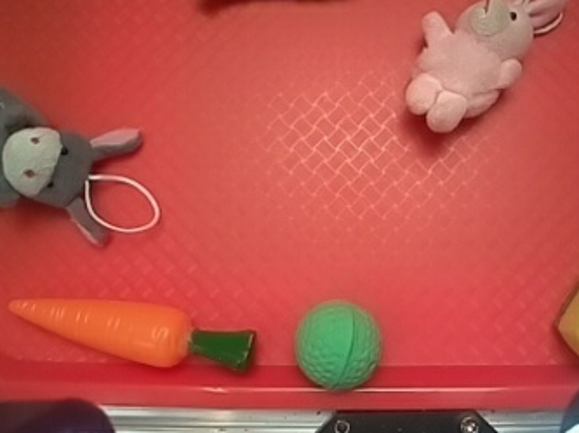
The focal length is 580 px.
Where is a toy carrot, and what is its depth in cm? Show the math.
Pixel: (117, 329)
Endpoints: (126, 358), (134, 303)
Span in pixels = √((134 − 126)² + (358 − 303)²) = 56 px
True span ≈ 2.6 cm
Depth = focal length × true span / span in pixels = 580 × 2.6 / 56 = 26.9 cm
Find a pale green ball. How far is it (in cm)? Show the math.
Pixel: (338, 343)
Endpoints: (339, 303), (339, 390)
Span in pixels = 390 − 303 = 87 px
True span ≈ 3.7 cm
Depth = focal length × true span / span in pixels = 580 × 3.7 / 87 = 24.7 cm
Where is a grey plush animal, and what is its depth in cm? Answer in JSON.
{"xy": [37, 166], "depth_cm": 26.8}
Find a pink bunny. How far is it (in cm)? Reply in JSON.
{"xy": [477, 61], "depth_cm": 26.0}
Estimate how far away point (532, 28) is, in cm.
26.7
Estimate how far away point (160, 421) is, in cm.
28.0
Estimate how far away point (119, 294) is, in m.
0.285
